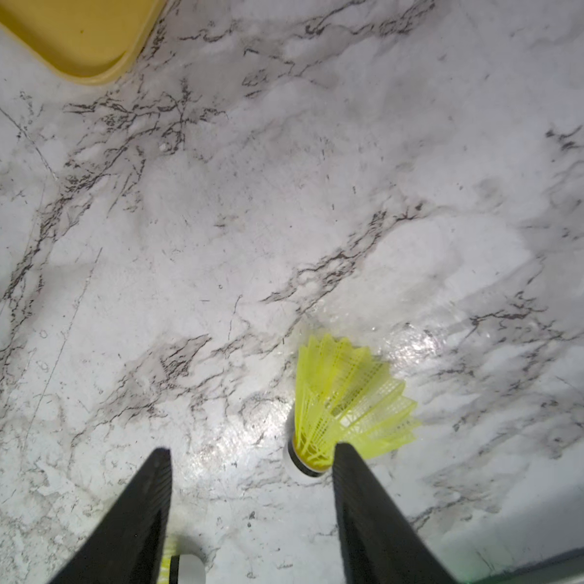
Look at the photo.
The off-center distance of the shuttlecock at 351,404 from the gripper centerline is fifty-eight millimetres to the right.
